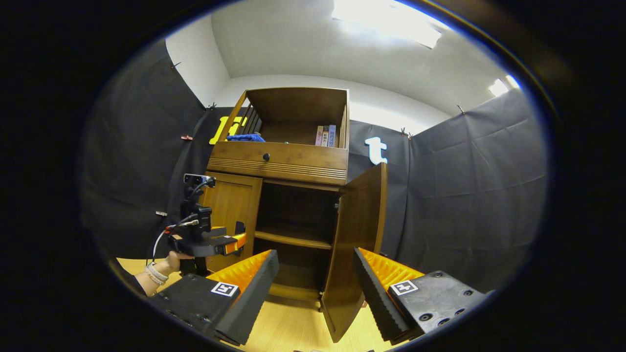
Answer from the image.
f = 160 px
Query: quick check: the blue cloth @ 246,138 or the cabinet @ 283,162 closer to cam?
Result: cabinet
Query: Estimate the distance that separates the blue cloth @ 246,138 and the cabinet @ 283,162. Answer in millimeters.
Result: 250
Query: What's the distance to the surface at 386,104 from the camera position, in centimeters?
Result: 162.7
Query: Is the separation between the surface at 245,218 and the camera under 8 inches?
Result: no
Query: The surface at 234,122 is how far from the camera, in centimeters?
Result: 106.2
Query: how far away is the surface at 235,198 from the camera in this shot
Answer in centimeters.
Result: 50.6
